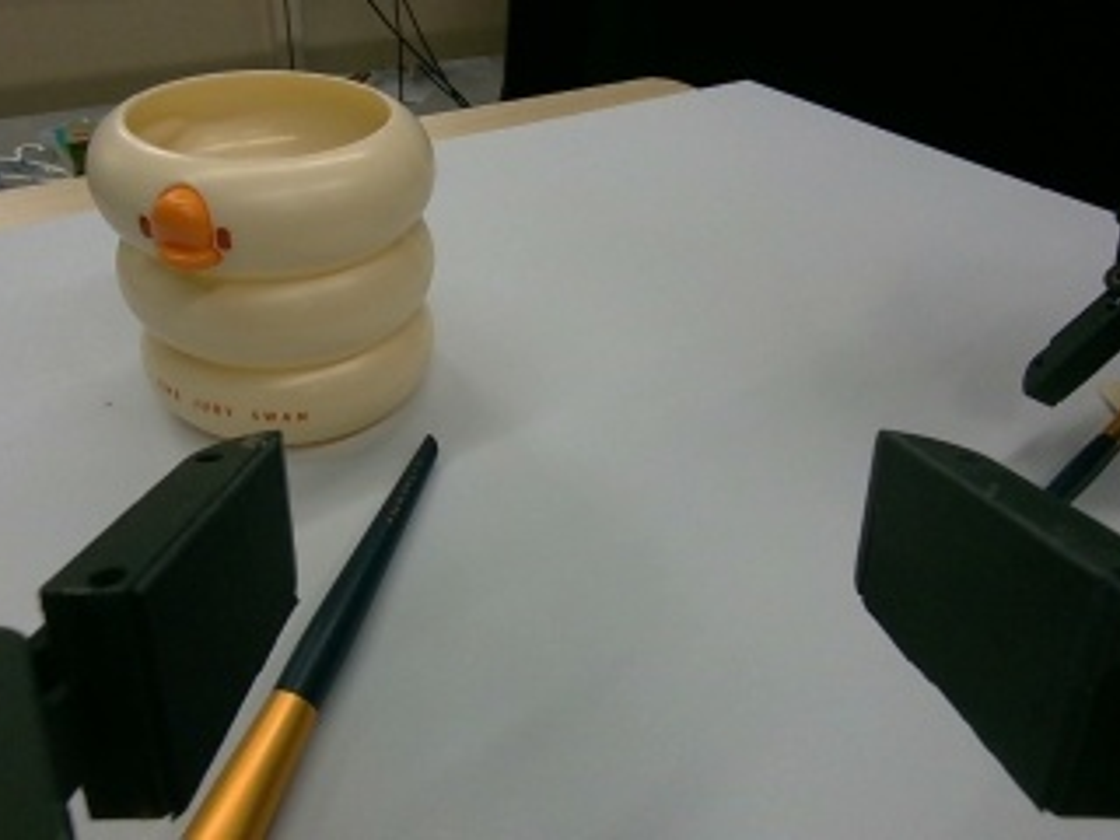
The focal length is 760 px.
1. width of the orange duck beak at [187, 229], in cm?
1.7 centimeters.
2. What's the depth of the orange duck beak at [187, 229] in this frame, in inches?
7.6 inches.
